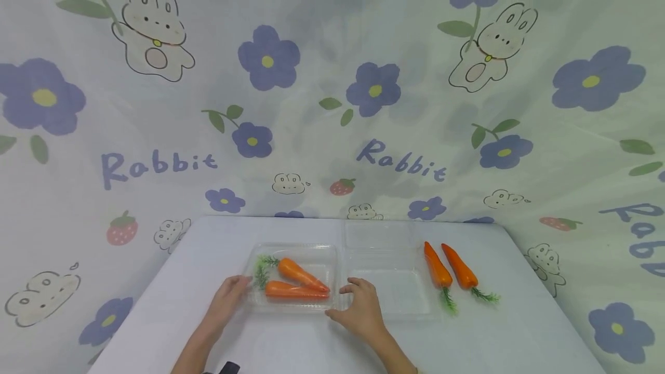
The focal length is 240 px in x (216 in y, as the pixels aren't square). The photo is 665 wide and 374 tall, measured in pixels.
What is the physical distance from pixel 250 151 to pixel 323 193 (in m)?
0.242

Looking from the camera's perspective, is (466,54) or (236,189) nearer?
(466,54)

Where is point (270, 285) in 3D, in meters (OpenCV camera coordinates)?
(-0.171, 0.256, 0.568)

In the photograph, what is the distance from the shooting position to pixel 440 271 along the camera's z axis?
62.4 centimetres

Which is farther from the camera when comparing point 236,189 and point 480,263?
point 236,189

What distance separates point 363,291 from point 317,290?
147mm

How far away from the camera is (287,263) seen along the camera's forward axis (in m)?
0.616

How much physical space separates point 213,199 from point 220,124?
295 millimetres

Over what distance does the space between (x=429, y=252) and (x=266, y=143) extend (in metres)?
0.548

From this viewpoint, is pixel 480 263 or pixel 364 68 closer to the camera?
pixel 364 68

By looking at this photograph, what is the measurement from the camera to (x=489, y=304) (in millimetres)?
579

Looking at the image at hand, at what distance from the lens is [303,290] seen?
0.568 m

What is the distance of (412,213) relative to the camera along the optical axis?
78.1 centimetres

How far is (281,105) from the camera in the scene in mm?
530

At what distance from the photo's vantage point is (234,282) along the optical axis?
52.2cm

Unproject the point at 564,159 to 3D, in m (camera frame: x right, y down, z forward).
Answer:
(0.525, -0.073, 0.576)

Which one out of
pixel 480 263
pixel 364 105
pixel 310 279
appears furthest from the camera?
pixel 480 263

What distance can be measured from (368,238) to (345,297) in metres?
0.239

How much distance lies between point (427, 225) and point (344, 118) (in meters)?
0.479

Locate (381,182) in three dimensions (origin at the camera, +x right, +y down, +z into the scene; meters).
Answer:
(0.110, -0.013, 0.694)

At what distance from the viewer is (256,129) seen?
0.569m

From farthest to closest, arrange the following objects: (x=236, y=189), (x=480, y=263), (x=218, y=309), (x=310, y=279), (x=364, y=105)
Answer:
1. (x=236, y=189)
2. (x=480, y=263)
3. (x=310, y=279)
4. (x=364, y=105)
5. (x=218, y=309)

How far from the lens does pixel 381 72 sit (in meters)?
0.482
